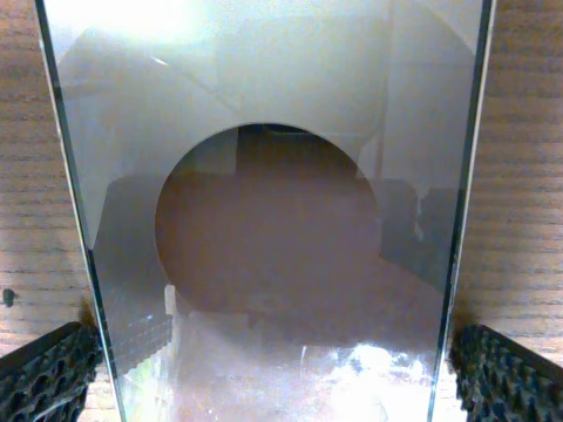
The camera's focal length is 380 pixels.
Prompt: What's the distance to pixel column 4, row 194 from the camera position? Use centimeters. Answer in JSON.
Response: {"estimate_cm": 8.3}

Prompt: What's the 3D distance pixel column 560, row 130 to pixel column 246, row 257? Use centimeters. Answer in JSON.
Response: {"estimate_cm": 7.0}

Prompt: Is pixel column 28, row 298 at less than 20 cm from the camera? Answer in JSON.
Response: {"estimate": true}

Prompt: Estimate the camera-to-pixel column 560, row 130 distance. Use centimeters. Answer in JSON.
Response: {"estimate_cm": 7.8}

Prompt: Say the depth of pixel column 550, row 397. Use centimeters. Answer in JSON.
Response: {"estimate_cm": 6.7}

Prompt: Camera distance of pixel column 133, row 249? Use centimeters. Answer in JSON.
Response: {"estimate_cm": 8.0}

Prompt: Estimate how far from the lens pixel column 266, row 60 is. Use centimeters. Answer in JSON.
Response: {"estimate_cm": 6.8}

